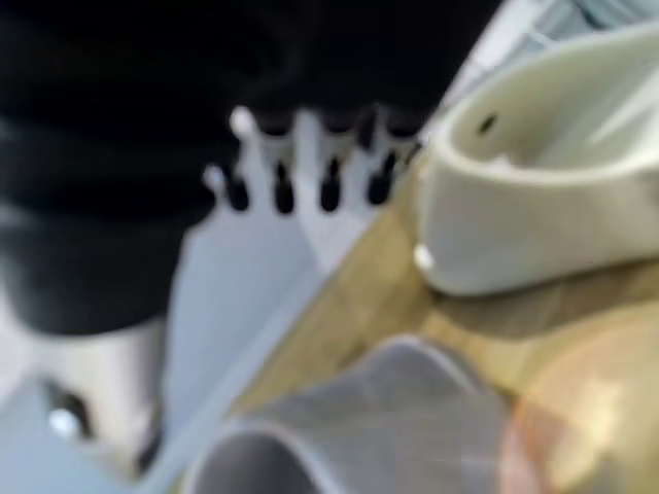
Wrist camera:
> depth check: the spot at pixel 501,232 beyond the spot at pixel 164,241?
yep
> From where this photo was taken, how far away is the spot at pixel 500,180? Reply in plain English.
14.5 centimetres or so.
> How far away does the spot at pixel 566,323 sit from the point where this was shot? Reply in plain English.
About 16.7 centimetres.
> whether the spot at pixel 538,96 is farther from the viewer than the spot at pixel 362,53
yep
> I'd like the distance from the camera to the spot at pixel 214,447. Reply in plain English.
Approximately 12.3 centimetres.
